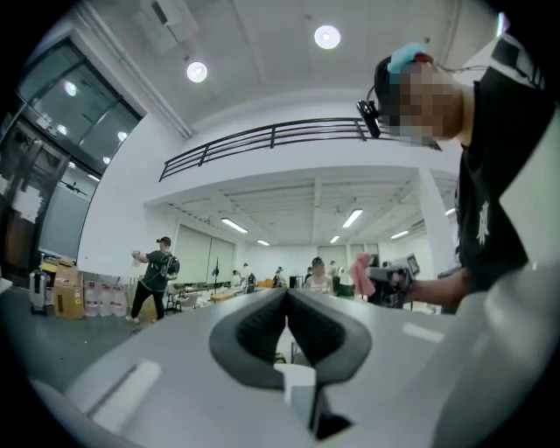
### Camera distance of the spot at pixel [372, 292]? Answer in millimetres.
About 243 millimetres from the camera.

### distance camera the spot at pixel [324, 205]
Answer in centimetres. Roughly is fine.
326 centimetres from the camera.

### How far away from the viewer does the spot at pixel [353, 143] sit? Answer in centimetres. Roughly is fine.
The camera is 169 centimetres from the spot at pixel [353, 143].

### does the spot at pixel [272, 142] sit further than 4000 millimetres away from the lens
No

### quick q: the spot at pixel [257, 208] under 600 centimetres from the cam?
Yes

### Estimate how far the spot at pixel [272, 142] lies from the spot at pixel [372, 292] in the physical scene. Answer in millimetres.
Approximately 2551 millimetres.

